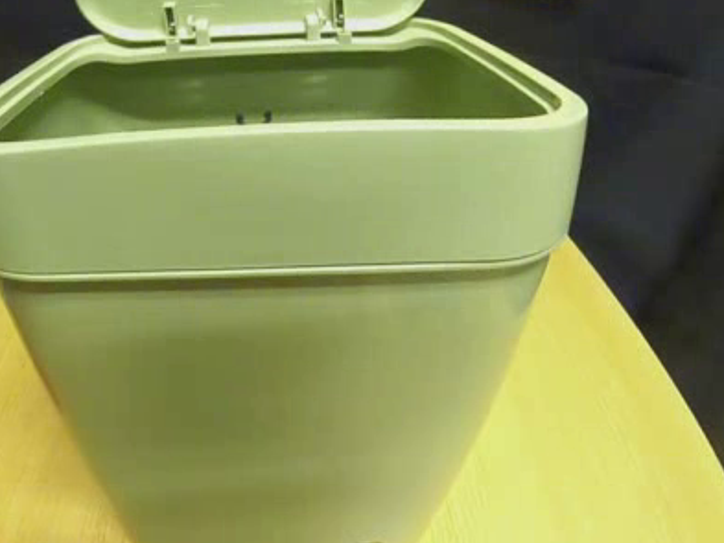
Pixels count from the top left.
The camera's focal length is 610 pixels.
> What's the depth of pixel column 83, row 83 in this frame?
25.9cm
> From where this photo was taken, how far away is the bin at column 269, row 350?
18.1cm
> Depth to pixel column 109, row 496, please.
25.0cm
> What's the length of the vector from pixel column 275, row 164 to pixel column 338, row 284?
4.4cm
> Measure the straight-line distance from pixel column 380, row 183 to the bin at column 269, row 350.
7.1cm
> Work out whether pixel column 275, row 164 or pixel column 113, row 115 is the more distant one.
Pixel column 113, row 115
